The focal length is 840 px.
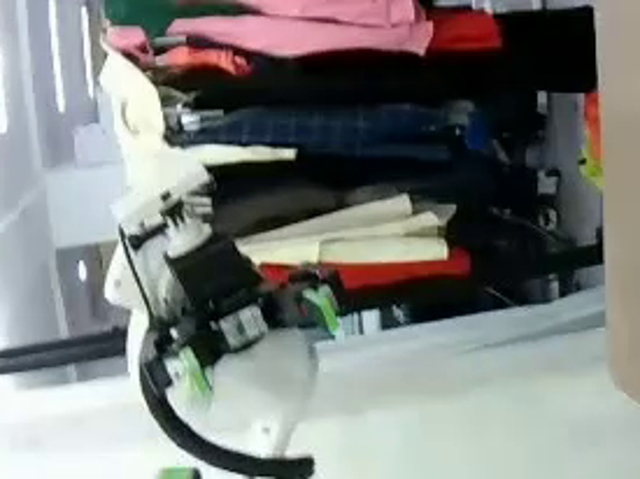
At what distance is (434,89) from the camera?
188.4 centimetres

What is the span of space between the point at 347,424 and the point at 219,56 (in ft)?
2.908

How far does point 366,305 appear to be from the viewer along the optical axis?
88.42 inches

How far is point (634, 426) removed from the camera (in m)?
2.111

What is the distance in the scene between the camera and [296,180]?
2.018 m

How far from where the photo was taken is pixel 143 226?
647 millimetres

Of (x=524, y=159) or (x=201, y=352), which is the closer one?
(x=201, y=352)

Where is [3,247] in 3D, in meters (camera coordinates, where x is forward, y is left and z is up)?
(4.487, 1.765, -0.046)

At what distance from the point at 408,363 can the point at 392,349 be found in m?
0.114

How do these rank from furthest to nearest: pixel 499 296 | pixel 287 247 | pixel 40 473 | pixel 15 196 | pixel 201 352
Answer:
1. pixel 15 196
2. pixel 499 296
3. pixel 287 247
4. pixel 40 473
5. pixel 201 352

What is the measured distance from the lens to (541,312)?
2436 millimetres

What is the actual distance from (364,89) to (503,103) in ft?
5.289

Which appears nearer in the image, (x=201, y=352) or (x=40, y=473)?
(x=201, y=352)

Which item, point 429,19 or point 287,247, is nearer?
point 429,19

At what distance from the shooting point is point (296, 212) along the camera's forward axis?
201.9cm

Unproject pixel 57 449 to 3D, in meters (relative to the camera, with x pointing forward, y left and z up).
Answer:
(1.779, 0.590, -0.462)

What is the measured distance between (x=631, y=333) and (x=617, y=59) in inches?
12.95

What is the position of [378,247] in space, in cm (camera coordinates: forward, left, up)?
(206.3, -14.1, -2.0)

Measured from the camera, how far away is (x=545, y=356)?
213.5cm

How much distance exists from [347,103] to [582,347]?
93.2 cm

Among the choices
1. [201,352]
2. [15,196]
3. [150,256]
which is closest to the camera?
[201,352]

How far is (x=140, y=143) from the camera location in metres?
1.953

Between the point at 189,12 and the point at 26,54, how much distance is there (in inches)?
167.92
